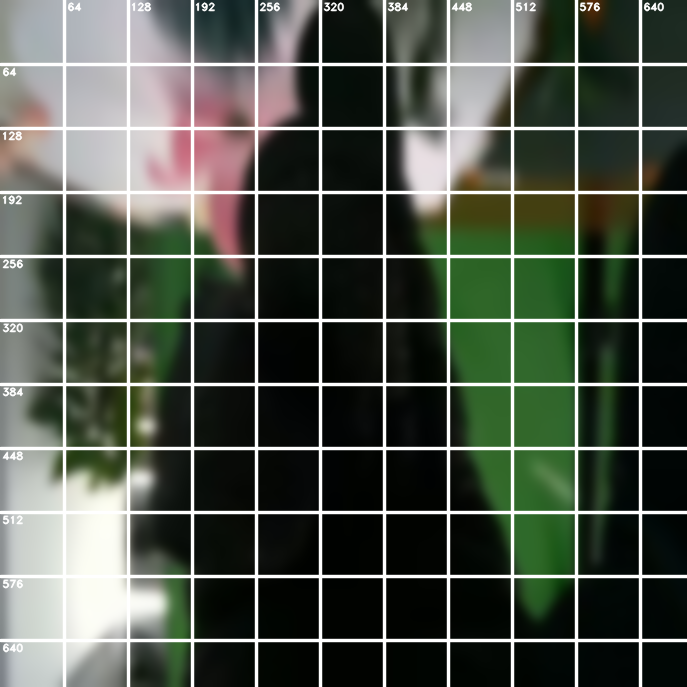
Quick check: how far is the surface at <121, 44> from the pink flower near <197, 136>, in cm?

Roughly 4.0 cm

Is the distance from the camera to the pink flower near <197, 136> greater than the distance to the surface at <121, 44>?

Yes

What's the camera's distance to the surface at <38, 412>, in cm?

Roughly 242.6 cm

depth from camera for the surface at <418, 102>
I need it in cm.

Roughly 15.0 cm

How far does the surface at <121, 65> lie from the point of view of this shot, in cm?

Roughly 13.6 cm

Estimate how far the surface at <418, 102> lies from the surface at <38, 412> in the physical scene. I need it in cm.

Roughly 319.2 cm

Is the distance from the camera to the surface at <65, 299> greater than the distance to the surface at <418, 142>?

Yes

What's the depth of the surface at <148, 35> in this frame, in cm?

Roughly 12.2 cm

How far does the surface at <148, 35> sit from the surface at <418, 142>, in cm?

Roughly 12.2 cm

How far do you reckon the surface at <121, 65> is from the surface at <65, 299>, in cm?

Roughly 310.9 cm

